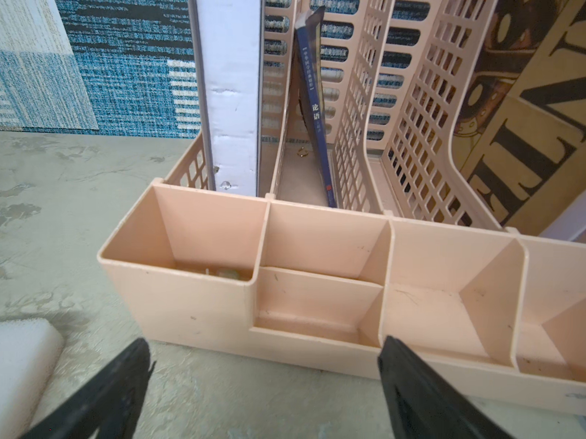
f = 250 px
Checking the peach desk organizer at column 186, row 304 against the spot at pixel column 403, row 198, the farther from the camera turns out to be the spot at pixel column 403, row 198.
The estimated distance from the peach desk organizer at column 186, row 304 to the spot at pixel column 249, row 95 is 14.9cm.
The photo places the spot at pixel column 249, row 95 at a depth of 19.0cm.
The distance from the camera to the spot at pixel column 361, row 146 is 25.0cm.
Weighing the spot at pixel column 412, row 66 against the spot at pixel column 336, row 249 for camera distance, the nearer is the spot at pixel column 336, row 249.
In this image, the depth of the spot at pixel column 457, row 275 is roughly 20.1cm.
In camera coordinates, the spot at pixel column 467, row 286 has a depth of 20.7cm.
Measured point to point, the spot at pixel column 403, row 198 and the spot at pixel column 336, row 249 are 17.6cm apart.
